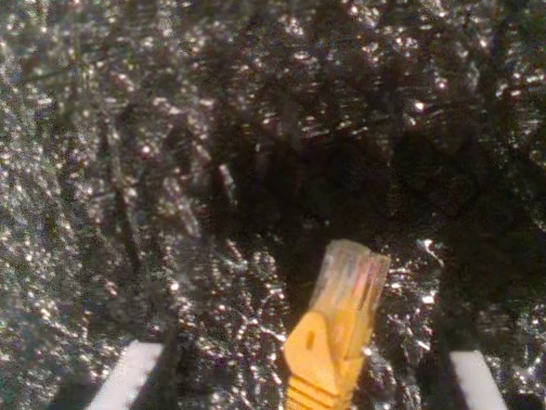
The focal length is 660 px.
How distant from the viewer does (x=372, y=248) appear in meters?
0.137

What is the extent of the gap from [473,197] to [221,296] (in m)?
0.057

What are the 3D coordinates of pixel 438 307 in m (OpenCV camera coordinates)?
(0.036, 0.022, 0.140)

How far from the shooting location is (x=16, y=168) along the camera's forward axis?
0.452 ft

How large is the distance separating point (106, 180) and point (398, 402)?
0.080 metres

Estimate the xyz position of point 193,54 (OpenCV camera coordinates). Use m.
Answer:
(-0.015, -0.029, 0.128)

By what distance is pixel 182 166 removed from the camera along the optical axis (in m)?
0.135

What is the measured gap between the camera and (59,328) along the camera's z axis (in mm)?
149

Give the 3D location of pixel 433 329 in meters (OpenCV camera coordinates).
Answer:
(0.035, 0.027, 0.142)

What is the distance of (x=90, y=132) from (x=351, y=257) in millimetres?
58

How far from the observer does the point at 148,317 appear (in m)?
0.146

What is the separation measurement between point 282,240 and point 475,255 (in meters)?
0.040

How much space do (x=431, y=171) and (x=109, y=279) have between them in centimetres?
7.2

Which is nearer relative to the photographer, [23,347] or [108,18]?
[108,18]

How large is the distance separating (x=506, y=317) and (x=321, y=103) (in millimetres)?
61

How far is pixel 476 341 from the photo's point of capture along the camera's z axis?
0.466ft

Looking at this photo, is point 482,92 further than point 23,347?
No

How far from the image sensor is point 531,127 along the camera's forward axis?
12.6 centimetres

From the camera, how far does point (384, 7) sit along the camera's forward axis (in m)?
0.122

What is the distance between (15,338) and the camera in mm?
151
